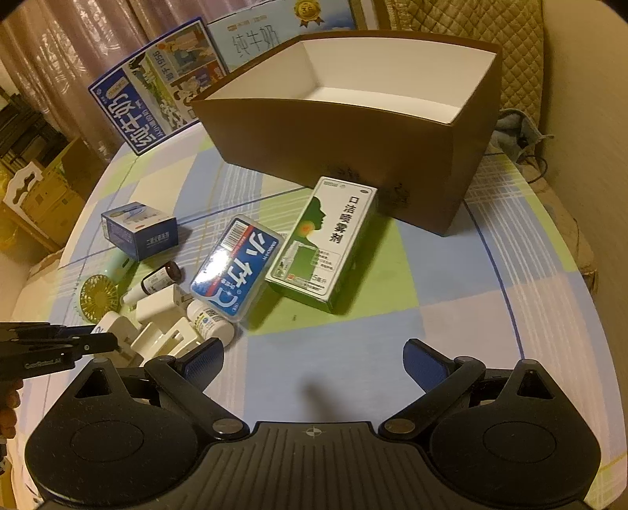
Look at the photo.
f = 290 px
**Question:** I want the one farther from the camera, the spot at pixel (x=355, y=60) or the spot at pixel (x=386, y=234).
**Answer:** Checking the spot at pixel (x=355, y=60) against the spot at pixel (x=386, y=234), the farther from the camera turns out to be the spot at pixel (x=355, y=60).

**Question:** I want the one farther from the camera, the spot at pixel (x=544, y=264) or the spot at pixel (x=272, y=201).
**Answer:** Checking the spot at pixel (x=544, y=264) against the spot at pixel (x=272, y=201), the farther from the camera turns out to be the spot at pixel (x=272, y=201).

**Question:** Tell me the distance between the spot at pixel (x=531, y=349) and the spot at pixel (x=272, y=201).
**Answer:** The distance of the spot at pixel (x=531, y=349) from the spot at pixel (x=272, y=201) is about 12.0 inches.

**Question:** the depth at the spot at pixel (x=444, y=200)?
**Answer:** Relative to the camera, the spot at pixel (x=444, y=200) sits at a depth of 8.3 inches.

